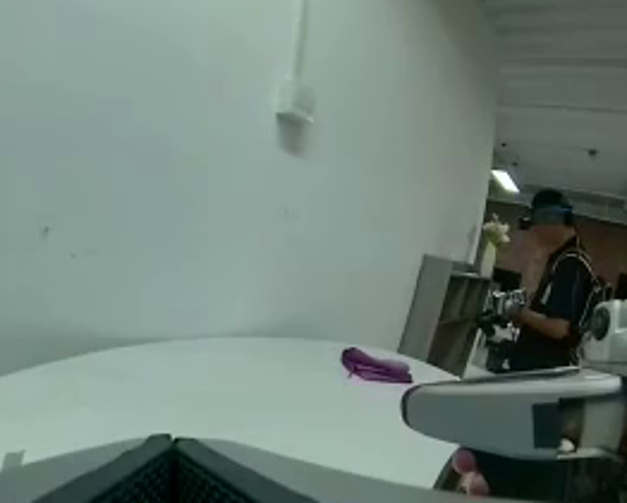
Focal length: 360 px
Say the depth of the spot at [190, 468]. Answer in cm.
8.4
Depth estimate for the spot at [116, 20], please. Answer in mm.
516
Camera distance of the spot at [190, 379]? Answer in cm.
58.6
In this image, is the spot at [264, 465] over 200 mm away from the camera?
No
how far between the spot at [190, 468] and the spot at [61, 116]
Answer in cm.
61.0
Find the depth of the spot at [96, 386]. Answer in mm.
461
